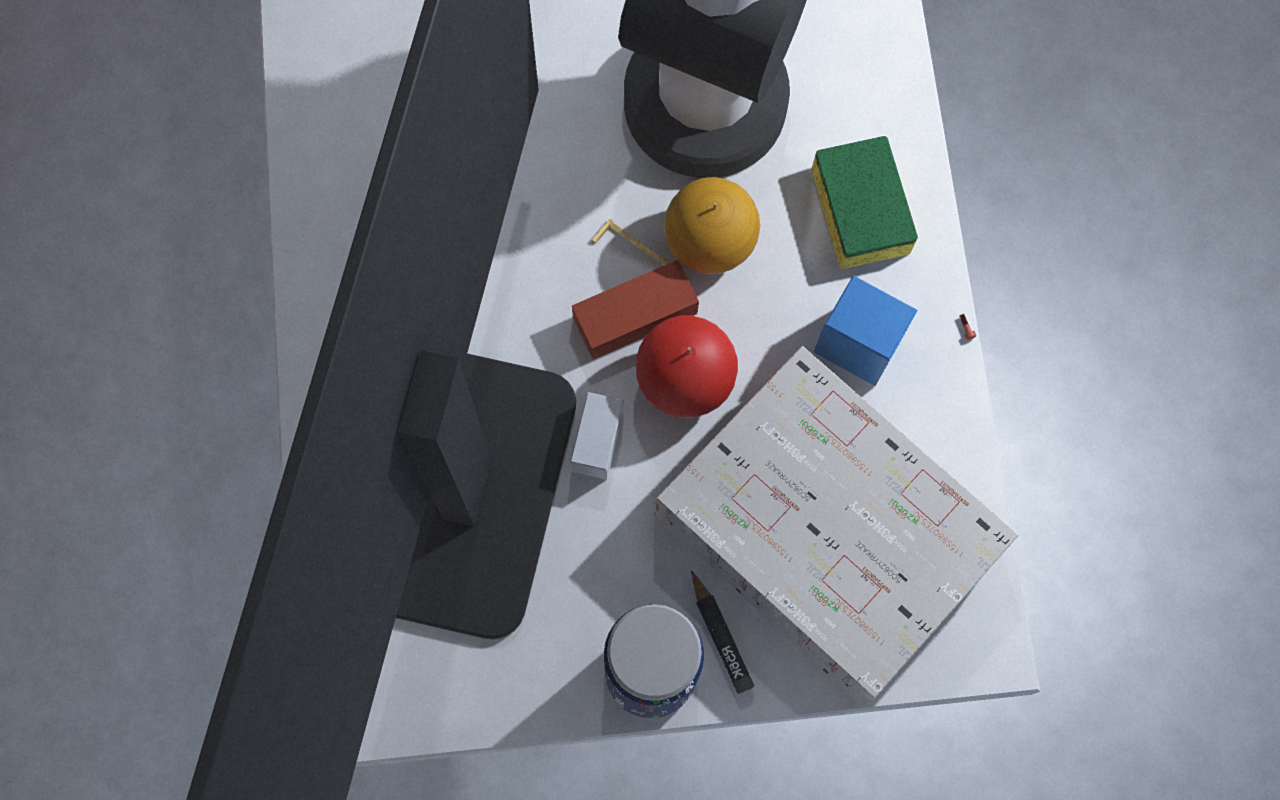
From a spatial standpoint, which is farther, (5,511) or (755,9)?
(5,511)

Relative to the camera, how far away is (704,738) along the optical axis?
2101mm

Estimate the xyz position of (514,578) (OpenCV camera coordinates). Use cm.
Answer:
(-9.8, 13.9, 124.3)

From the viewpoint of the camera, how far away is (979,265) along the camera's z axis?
2.29 meters

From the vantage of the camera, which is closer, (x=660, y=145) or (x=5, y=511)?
(x=660, y=145)

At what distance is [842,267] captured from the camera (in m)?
1.32

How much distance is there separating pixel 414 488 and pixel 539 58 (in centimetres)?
45.3

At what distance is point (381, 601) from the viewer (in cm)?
107.6

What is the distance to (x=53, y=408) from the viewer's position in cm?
221.4

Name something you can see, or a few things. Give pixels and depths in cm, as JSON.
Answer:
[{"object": "jar", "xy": [652, 660], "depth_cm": 110.4}, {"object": "marker", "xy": [722, 637], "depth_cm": 122.7}]

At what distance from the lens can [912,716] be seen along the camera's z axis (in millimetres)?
2112

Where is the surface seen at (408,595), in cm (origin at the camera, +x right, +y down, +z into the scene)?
(-18.0, 15.2, 123.8)

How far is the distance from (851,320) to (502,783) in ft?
3.51

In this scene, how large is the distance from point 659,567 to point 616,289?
0.740 ft

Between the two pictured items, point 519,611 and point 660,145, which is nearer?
point 519,611

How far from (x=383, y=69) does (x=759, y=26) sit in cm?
37.6

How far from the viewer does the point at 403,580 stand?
1.14 metres

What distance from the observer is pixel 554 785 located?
208.2cm
